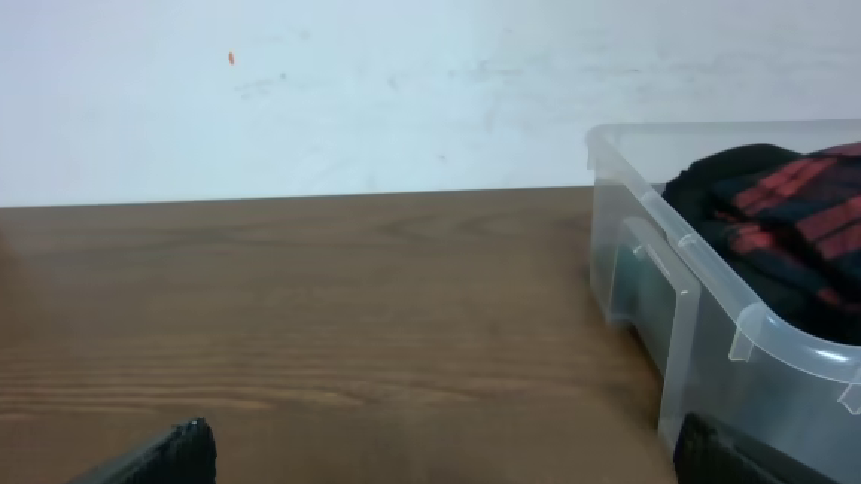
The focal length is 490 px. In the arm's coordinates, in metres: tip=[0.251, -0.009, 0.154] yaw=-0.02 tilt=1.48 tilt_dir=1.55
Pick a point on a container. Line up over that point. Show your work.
Container: at (811, 392)
Going straight down, the gripper lands: below the image
Gap right in the image ≈ 0.144 m
Gap up in the image ≈ 0.068 m
Image right, in the arm's axes = (cos(yaw), sin(yaw)) = (cos(-0.02), sin(-0.02)) = (1.000, -0.020)
Image up, in the arm's axes = (-sin(yaw), cos(yaw)) = (0.020, 1.000)
Move = gap right × image right + gap up × image up = 0.144 × (1.000, -0.020) + 0.068 × (0.020, 1.000) = (0.145, 0.065) m
Goal = tip + move = (0.251, -0.009) + (0.145, 0.065) = (0.396, 0.056) m
Distance to move = √(0.145² + 0.065²) = 0.159 m
Lined up already (within 0.02 m)? 0.159 ≥ 0.02, so no
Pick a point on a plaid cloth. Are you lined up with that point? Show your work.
Plaid cloth: at (814, 215)
Going straight down, the gripper lands: below the image
Gap right in the image ≈ 0.209 m
Gap up in the image ≈ 0.179 m
Image right, in the arm's axes = (cos(yaw), sin(yaw)) = (cos(-0.02), sin(-0.02)) = (1.000, -0.020)
Image up, in the arm's axes = (-sin(yaw), cos(yaw)) = (0.020, 1.000)
Move = gap right × image right + gap up × image up = 0.209 × (1.000, -0.020) + 0.179 × (0.020, 1.000) = (0.213, 0.175) m
Goal = tip + move = (0.251, -0.009) + (0.213, 0.175) = (0.464, 0.166) m
Distance to move = √(0.213² + 0.175²) = 0.276 m
Lined up (within 0.02 m)? 0.276 ≥ 0.02, so no
